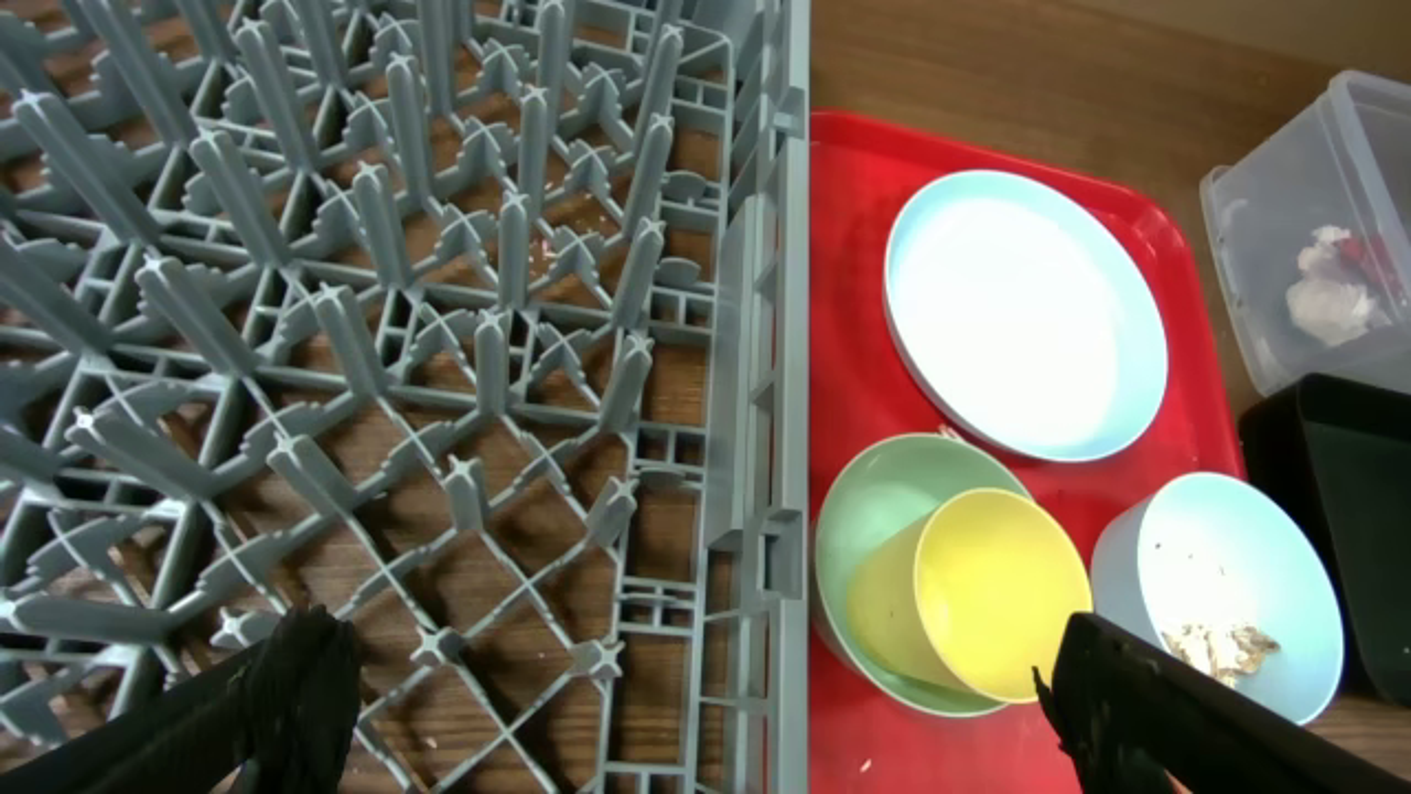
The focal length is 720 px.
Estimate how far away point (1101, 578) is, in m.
0.36
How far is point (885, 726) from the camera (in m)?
0.32
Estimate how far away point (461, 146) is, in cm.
36.5
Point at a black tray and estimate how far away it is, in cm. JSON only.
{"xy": [1359, 473], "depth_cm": 45.3}
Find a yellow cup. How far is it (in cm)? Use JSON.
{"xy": [966, 592], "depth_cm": 31.8}
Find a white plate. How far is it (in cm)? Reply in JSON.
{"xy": [1021, 307], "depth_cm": 42.6}
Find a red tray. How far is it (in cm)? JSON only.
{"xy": [885, 748], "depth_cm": 31.7}
